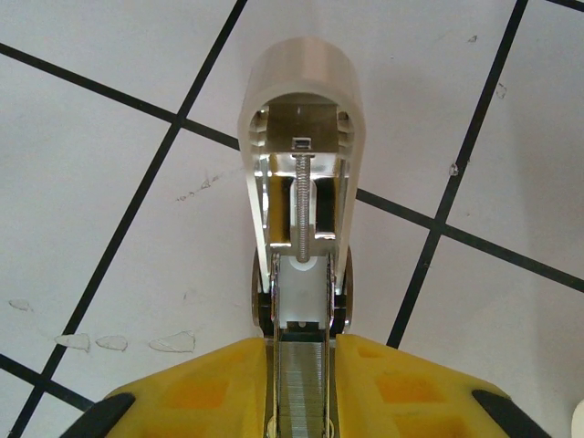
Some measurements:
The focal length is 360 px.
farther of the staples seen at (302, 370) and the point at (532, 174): The point at (532, 174)
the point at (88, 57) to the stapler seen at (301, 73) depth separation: 83 millimeters
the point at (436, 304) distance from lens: 118 millimeters
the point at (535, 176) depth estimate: 124 millimeters
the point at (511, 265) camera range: 119 millimeters
